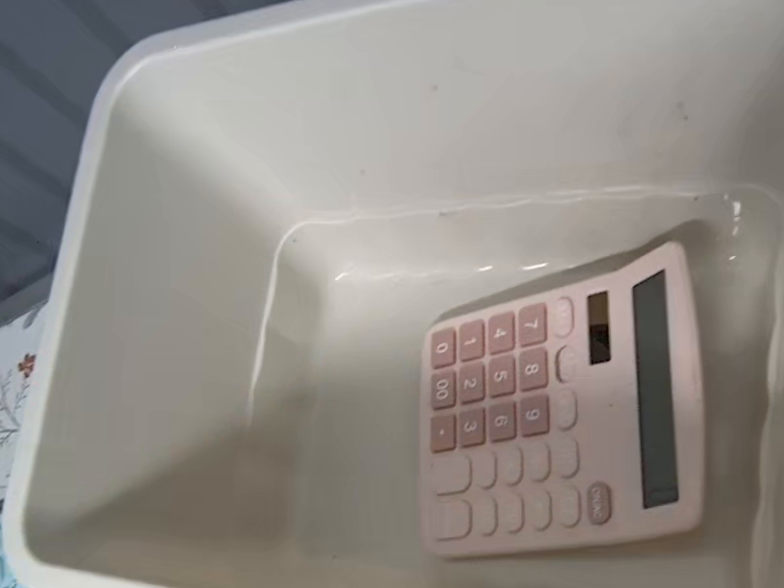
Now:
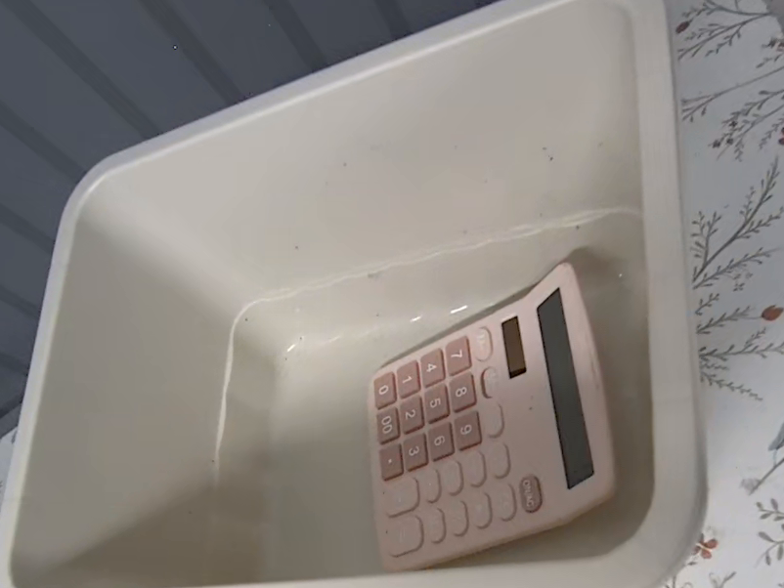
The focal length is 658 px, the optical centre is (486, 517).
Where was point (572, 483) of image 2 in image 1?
[649, 504]
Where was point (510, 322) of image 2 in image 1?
[598, 298]
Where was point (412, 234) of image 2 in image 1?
[498, 177]
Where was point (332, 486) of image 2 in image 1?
[374, 446]
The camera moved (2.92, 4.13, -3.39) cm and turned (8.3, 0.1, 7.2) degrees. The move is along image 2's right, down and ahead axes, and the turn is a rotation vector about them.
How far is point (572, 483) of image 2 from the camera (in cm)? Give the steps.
Match in image 1: (649, 504)
Lens distortion: small
With the camera's turn undone = (649, 504) rotated by (-8.3, -0.1, -7.2) degrees = (652, 579)
Disparity in y = 579 - 483 = 96 px
Pixels from centre = 579 - 517 = 62 px
Depth = (focal length * move down - pixels from centre * move ahead) / disparity = (658 * 4.13 - 62 * (-3.39)) / 96 = (2717.54 - (-210.18)) / 96 = 2927.72 / 96 = 30.5 cm
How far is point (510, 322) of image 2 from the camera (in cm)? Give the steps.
Match in image 1: (598, 298)
Lens distortion: small, but non-square pixels can throw off triangulation
Estimated depth ≈ 35.3 cm
